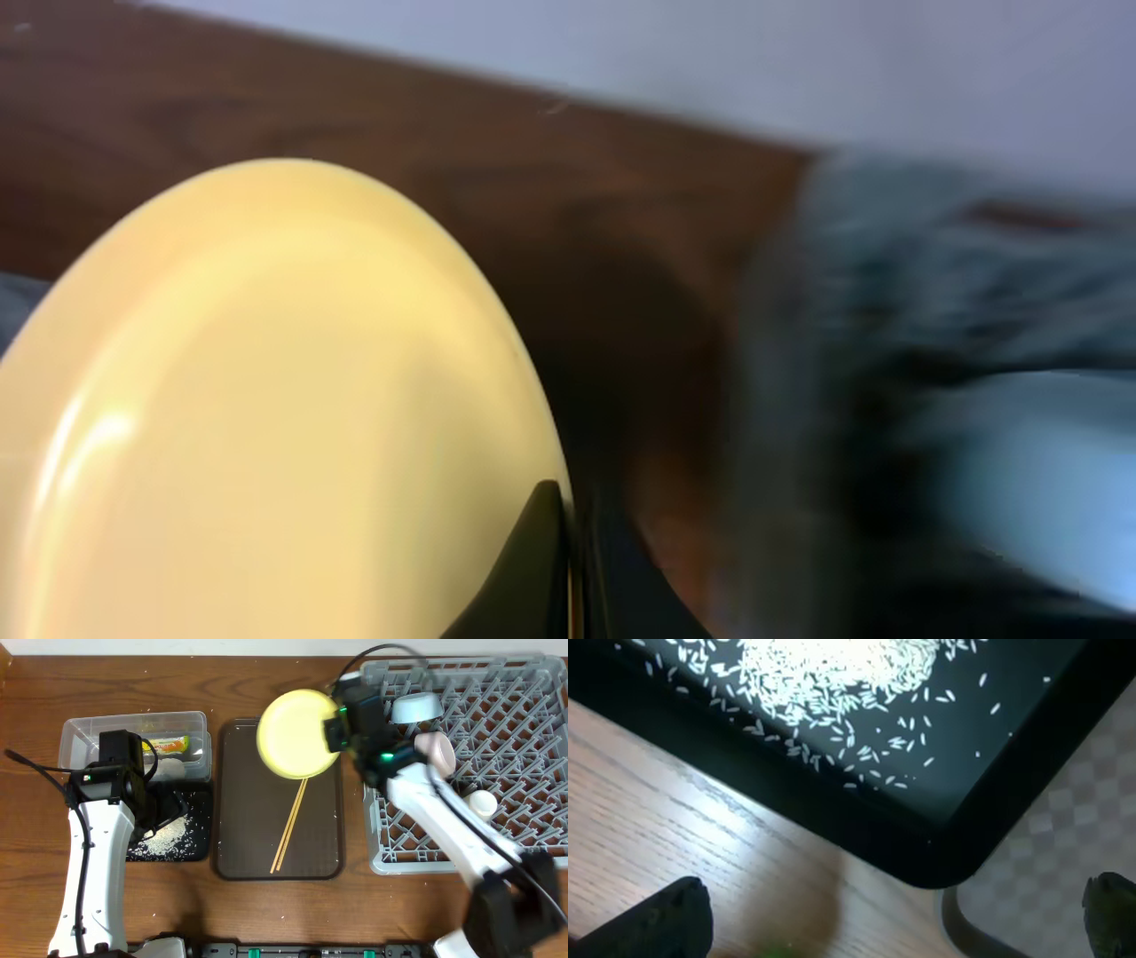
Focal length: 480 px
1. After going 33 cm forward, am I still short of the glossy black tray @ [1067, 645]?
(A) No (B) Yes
A
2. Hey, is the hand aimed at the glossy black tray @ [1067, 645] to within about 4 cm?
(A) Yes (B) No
B
